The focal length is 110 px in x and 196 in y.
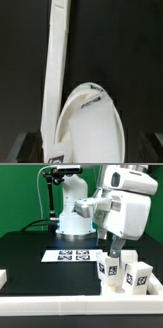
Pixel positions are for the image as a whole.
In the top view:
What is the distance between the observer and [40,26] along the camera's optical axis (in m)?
0.18

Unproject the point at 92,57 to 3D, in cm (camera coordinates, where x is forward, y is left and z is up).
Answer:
(18.5, -1.6, 2.1)

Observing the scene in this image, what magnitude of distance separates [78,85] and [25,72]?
8.6cm

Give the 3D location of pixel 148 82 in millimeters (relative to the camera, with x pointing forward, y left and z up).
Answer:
(187, -107, -2)

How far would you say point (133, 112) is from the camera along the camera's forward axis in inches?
7.55

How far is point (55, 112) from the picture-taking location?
0.16 metres

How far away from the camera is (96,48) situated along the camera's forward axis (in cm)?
18.4

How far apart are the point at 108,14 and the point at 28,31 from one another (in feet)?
0.42

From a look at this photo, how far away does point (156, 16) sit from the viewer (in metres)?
0.18

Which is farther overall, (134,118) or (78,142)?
(134,118)

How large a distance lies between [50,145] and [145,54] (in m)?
0.17

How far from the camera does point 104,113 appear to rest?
0.09 metres

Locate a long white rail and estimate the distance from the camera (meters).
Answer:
[57, 73], 0.156 meters

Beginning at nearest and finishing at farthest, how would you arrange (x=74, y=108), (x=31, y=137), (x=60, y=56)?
(x=31, y=137)
(x=60, y=56)
(x=74, y=108)

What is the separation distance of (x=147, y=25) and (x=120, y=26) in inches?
1.65

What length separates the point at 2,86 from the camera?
0.19 meters

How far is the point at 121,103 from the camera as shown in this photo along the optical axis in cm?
19.1

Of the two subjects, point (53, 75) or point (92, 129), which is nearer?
point (92, 129)
